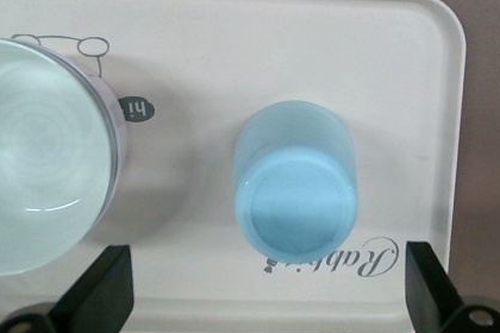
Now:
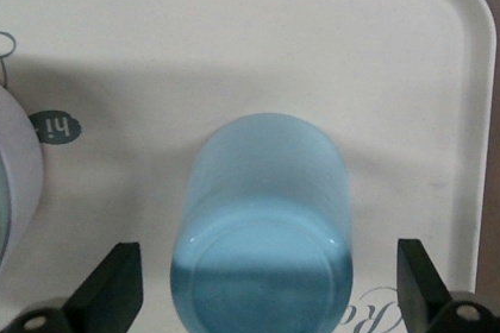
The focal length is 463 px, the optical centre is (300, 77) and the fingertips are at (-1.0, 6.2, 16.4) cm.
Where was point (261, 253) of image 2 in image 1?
[297, 184]
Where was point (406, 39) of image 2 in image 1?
[398, 47]
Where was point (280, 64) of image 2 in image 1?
[304, 64]
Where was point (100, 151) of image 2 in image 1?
[169, 127]
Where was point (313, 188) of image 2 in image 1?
[331, 146]
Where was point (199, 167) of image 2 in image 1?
[245, 136]
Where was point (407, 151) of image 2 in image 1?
[399, 131]
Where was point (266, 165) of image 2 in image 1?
[298, 132]
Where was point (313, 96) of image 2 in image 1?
[328, 89]
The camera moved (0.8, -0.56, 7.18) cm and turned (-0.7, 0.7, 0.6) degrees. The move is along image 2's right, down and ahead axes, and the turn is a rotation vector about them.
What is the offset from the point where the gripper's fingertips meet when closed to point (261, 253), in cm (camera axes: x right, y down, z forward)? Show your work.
Same point in image 1: (297, 184)
Lens distortion: small
Without the rotation = (297, 184) rotated by (0.7, -0.7, -0.6) degrees = (292, 178)
Parallax in y = 178 - 253 = -75 px
Pixels from centre = 178 - 77 = 101 px
Depth = (focal length · move down - pixels from centre · move ahead) / parallax = (463 · (-0.56) - 101 · 7.18) / (-75) = (-259.28 - 725.18) / (-75) = -984.46 / (-75) = 13.1 cm
Right of the camera = (x - centre x) · depth / focal length = (261 - 300) · 13.1 / 463 = -1.1 cm
Down from the camera = (y - centre y) · depth / focal length = (253 - 77) · 13.1 / 463 = 5.0 cm
Offset = (right, down, depth) - fingertips = (-1.1, 5.0, 13.1) - (-1.0, 6.2, 16.4) = (-0.1, -1.2, -3.3) cm
If I closed now, would that point be between the fingertips? maybe
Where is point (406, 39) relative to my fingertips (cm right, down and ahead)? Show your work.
Same point in image 1: (398, 47)
Lens distortion: small
Without the rotation = (398, 47) rotated by (0.7, -0.7, -0.6) degrees = (392, 40)
Parallax in x = 392 - 406 = -14 px
Pixels from centre = 392 - 300 = 92 px
Depth = (focal length · move right - pixels from centre · move ahead) / parallax = (463 · 0.8 - 92 · 7.18) / (-14) = (370.4 - 660.56) / (-14) = -290.16 / (-14) = 20.7 cm
Right of the camera = (x - centre x) · depth / focal length = (406 - 300) · 20.7 / 463 = 4.7 cm
Down from the camera = (y - centre y) · depth / focal length = (39 - 77) · 20.7 / 463 = -1.7 cm
Offset = (right, down, depth) - fingertips = (4.7, -1.7, 20.7) - (-1.0, 6.2, 16.4) = (5.7, -7.9, 4.3) cm
If I closed now, would that point be between the fingertips? no
